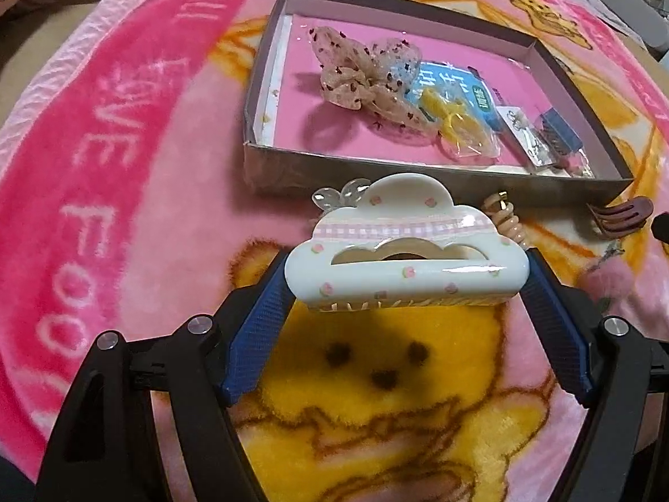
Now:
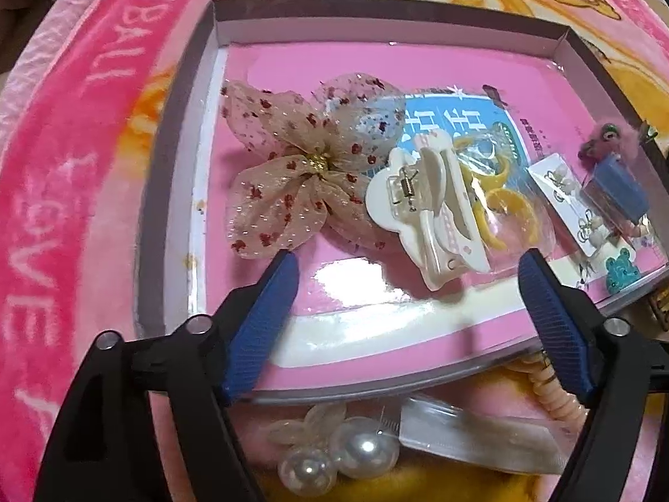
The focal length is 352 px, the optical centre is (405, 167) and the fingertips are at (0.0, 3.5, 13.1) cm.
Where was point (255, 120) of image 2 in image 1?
[330, 48]
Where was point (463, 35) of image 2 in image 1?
[457, 34]
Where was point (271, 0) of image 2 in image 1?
out of view
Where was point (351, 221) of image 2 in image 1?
[389, 104]
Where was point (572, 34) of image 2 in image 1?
[540, 45]
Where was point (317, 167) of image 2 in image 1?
[364, 82]
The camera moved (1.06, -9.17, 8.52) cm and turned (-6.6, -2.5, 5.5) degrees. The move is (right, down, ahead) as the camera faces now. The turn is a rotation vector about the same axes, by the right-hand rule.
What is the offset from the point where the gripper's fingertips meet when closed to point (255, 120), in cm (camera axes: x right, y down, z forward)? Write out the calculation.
Same point in image 1: (330, 48)
Lens distortion: too large to triangulate
Depth ≈ 14.0 cm
Right of the camera ≈ -6.4 cm
Down from the camera ≈ -2.0 cm
Offset = (right, down, depth) - fingertips = (-6.4, -2.0, 14.0) - (0.0, 3.5, 13.1) = (-6.4, -5.5, 0.9) cm
Between the fingers? no
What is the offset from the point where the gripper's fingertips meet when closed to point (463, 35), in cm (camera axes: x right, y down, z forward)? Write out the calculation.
Same point in image 1: (457, 34)
Lens distortion: too large to triangulate
Depth ≈ 26.7 cm
Right of the camera ≈ 4.7 cm
Down from the camera ≈ -10.7 cm
Offset = (right, down, depth) - fingertips = (4.7, -10.7, 26.7) - (0.0, 3.5, 13.1) = (4.7, -14.2, 13.6) cm
Between the fingers? no
